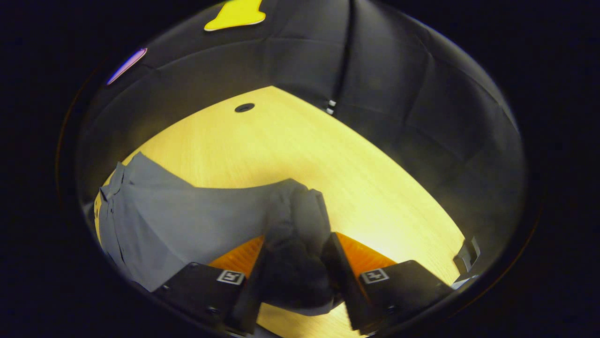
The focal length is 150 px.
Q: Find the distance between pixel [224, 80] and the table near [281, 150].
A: 0.376 metres
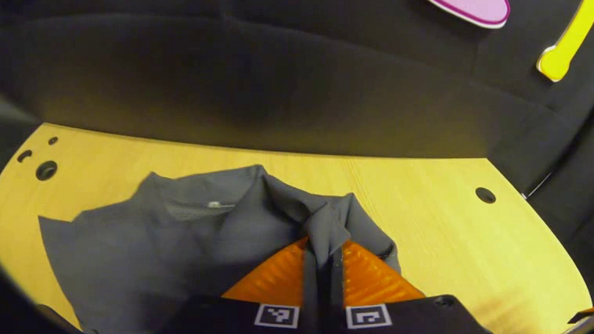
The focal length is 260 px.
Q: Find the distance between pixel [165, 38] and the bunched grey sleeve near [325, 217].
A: 0.254 metres
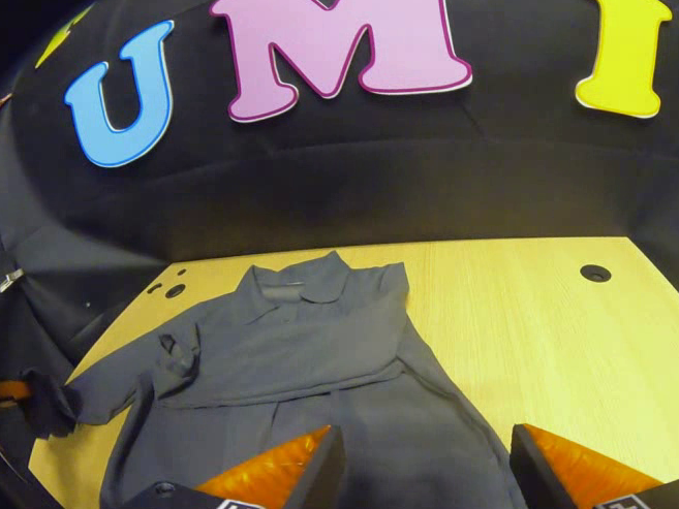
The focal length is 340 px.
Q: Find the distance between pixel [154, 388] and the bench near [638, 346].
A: 0.698 metres
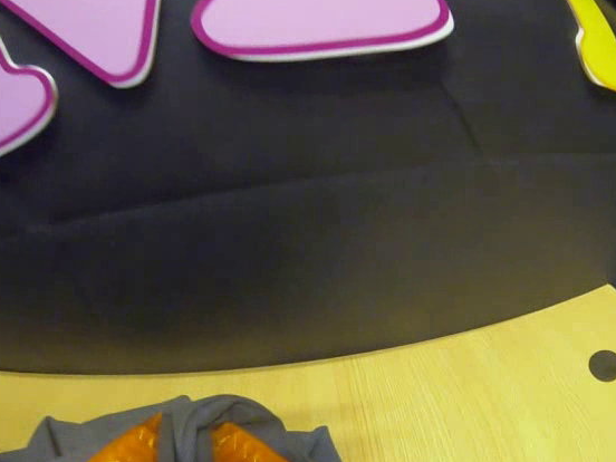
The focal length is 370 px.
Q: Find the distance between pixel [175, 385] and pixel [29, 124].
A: 0.341 metres
